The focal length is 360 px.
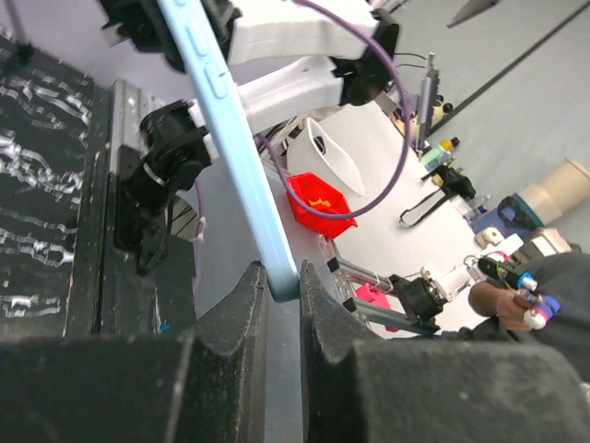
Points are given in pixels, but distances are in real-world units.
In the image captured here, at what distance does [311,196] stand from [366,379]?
88.4 centimetres

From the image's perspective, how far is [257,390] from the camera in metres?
0.086

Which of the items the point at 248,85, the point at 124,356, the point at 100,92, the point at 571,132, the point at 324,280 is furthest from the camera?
the point at 571,132

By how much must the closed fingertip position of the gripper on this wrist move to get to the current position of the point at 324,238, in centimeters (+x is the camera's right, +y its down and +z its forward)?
(9.4, 1.7, 76.1)

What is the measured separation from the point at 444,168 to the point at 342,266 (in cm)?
179.6

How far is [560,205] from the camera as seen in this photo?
6.240 ft

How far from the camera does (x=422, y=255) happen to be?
2246mm

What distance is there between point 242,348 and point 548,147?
9.034 ft

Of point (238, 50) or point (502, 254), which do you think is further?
point (502, 254)

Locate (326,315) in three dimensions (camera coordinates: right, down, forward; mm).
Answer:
(9, 22, 88)

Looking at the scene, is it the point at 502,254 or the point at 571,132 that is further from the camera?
the point at 571,132

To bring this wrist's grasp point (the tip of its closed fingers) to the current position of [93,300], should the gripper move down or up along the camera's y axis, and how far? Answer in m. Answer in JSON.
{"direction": "down", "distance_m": 0.062}

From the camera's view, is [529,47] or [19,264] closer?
[19,264]

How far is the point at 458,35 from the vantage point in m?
2.794

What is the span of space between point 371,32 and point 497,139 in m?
2.448

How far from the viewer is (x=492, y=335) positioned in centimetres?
90.7

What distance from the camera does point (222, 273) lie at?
55.0cm

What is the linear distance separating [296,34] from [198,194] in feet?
1.053

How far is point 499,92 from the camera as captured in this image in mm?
2515

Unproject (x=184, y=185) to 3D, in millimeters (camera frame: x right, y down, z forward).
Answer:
(-134, -51, 468)

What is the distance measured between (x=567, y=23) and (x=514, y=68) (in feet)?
1.237

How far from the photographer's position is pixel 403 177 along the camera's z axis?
246.9 cm

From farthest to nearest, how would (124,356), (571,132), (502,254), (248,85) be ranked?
(571,132), (502,254), (248,85), (124,356)

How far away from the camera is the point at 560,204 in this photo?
1.898 meters

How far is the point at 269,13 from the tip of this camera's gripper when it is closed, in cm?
28.7

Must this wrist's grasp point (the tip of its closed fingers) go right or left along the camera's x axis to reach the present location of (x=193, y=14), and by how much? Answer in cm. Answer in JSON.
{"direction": "left", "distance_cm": 3.0}

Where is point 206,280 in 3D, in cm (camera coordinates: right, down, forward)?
(-11.6, 8.0, 51.7)
